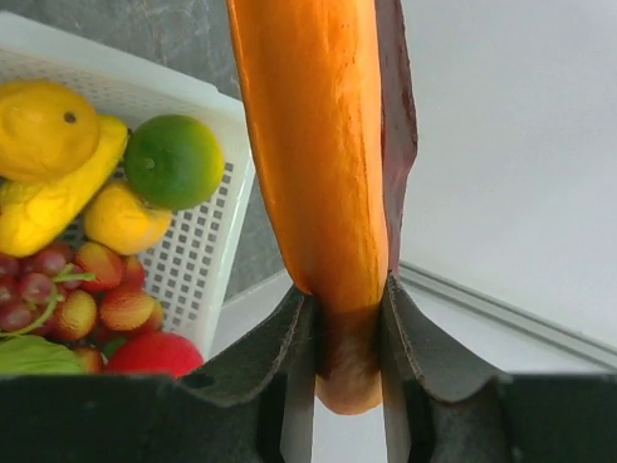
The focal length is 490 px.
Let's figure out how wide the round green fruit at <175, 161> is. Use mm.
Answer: Around 72 mm
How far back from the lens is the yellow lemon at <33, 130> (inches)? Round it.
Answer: Around 11 in
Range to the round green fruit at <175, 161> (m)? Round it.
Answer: Around 0.36 m
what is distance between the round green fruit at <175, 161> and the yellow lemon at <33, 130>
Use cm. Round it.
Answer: Around 10 cm
